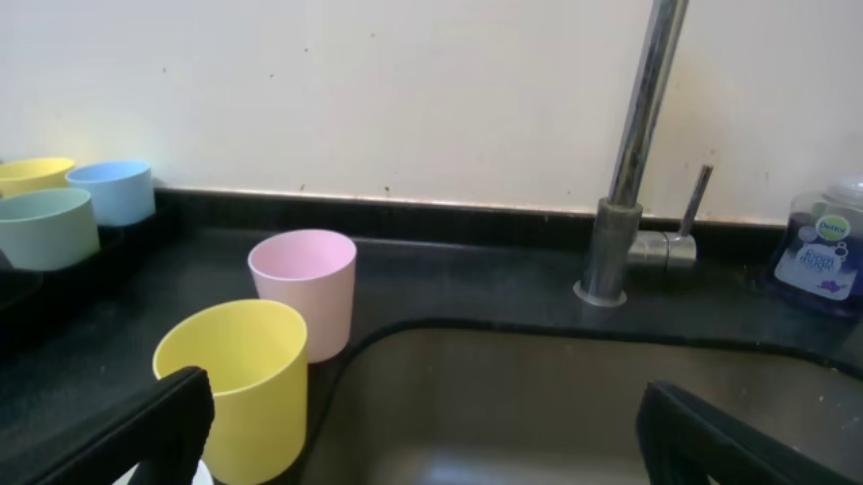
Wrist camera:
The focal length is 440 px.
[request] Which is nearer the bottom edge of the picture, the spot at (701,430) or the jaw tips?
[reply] The spot at (701,430) is closer to the bottom edge than the jaw tips.
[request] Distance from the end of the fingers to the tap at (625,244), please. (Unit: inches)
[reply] Estimated at 12.9 in.
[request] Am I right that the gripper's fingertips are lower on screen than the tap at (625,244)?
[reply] Yes.
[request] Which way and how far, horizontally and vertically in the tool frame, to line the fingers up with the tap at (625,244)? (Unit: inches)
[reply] To center the tap at (625,244) on the tool axis, the gripper moves 6.4 in to the right and 4.1 in down.
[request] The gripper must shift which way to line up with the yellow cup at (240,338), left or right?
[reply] Left for the yellow cup at (240,338).
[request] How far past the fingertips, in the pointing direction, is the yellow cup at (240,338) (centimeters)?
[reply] It's 12.8 cm.
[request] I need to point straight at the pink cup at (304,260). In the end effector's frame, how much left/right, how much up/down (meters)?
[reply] It's 0.101 m to the left and 0.097 m down in the gripper's frame.
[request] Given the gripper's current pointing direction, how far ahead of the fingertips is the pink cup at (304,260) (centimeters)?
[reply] 22.0 cm along the approach axis.
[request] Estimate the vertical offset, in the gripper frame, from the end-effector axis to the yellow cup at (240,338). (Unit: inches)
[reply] Shift 3.8 in down.
